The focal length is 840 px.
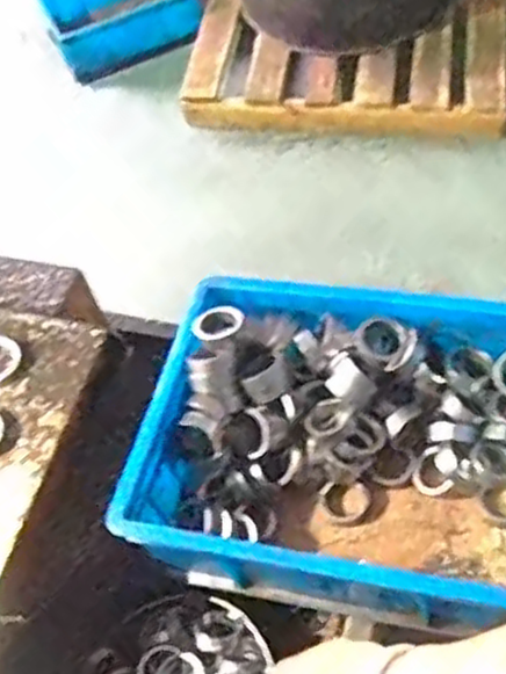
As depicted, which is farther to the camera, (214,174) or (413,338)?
(214,174)

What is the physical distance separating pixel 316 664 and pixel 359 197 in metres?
1.573

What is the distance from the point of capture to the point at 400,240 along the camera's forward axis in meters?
2.017

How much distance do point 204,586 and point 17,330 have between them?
29.3 centimetres

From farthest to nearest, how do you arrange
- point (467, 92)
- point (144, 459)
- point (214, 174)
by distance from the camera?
point (214, 174)
point (467, 92)
point (144, 459)

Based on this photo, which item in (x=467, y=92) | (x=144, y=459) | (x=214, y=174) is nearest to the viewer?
(x=144, y=459)

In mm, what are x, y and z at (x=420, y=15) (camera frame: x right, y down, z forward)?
(411, -787, 2057)

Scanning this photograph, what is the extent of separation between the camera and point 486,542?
28.23 inches

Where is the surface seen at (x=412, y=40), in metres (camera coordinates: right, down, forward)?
(0.391, -0.726, 2.054)

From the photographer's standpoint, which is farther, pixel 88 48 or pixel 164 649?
pixel 88 48

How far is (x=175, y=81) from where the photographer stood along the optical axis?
2.237 meters

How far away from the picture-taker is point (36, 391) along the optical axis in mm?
760

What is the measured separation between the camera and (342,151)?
6.631 ft

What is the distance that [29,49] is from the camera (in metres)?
2.293

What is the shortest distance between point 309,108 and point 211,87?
0.897 feet

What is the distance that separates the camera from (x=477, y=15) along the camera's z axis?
204.1 cm

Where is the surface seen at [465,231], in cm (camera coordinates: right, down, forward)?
(48.8, -24.2, 190.7)

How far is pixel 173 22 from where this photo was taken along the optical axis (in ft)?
7.301

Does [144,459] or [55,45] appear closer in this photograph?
[144,459]

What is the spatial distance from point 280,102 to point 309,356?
1.398 m

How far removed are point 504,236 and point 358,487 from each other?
1.210 metres

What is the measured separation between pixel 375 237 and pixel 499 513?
1386 millimetres

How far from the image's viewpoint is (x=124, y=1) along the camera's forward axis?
7.859ft
